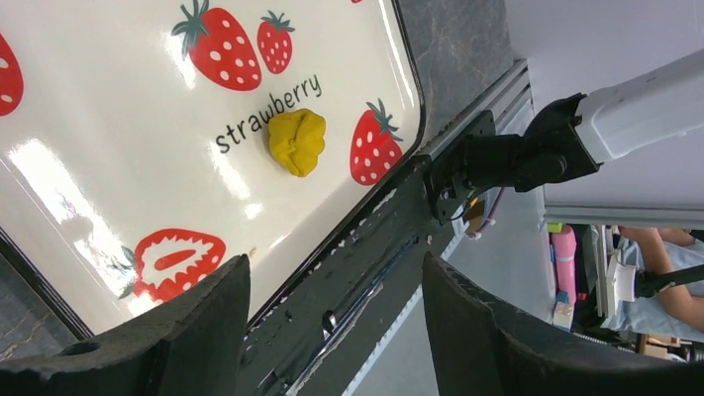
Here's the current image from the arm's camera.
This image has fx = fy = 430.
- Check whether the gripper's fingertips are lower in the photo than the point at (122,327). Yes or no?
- no
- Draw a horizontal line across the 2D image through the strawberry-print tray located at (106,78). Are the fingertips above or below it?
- below
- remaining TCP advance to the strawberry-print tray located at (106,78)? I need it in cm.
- around 10.6 cm
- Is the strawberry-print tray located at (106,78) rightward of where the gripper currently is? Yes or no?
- no
